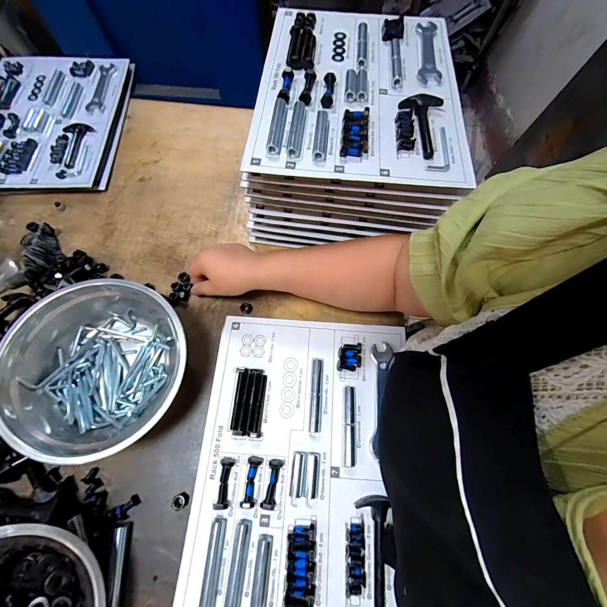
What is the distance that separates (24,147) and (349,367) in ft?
2.346

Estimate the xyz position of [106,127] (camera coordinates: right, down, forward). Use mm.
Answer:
(-400, -357, 585)

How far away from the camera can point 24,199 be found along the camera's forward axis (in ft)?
1.736

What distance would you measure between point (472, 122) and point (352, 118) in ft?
6.637

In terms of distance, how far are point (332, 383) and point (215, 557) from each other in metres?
0.242

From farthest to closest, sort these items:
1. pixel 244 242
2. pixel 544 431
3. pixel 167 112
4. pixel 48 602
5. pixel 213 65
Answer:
pixel 213 65
pixel 167 112
pixel 244 242
pixel 48 602
pixel 544 431

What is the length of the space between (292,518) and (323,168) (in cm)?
43.1

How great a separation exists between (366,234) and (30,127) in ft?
2.267

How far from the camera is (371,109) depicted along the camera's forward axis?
38.9 cm

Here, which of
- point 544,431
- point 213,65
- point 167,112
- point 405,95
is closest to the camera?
point 544,431

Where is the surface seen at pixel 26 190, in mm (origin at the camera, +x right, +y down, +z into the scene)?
(-504, -205, 530)

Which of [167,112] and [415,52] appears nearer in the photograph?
[415,52]

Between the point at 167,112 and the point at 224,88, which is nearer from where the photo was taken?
the point at 167,112

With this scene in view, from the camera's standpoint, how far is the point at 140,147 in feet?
1.953

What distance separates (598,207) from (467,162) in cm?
25.1

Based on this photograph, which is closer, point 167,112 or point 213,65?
point 167,112

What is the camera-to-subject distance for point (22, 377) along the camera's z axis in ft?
1.196

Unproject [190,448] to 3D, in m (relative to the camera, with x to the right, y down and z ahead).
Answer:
(-0.149, 0.192, 0.392)

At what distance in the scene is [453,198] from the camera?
1.174 ft

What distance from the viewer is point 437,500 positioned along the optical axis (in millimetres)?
210

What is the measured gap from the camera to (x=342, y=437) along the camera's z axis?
0.397m

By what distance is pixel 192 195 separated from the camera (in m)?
0.543

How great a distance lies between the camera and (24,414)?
346 mm
